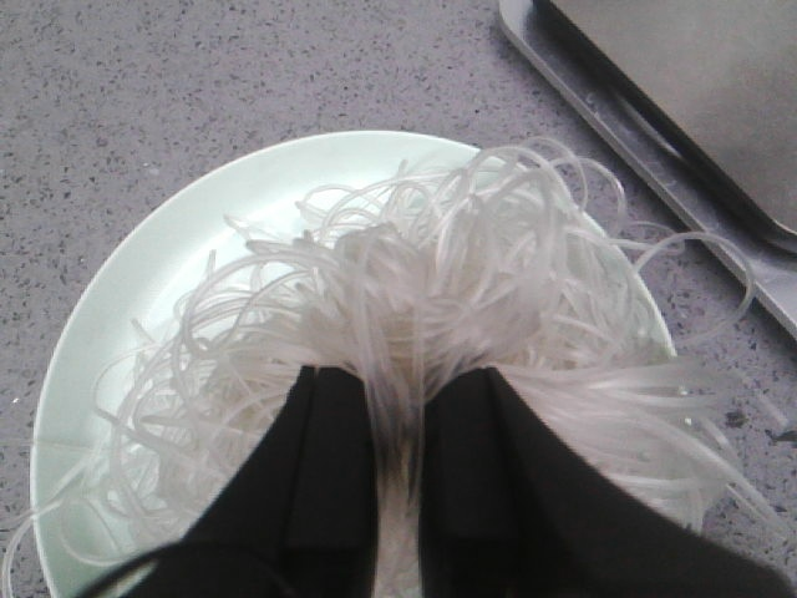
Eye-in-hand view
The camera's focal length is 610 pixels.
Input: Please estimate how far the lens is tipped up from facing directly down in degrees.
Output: approx. 21°
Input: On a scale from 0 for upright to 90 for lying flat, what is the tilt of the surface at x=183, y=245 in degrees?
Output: approx. 48°
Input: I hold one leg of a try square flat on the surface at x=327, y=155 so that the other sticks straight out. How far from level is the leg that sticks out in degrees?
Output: approx. 41°
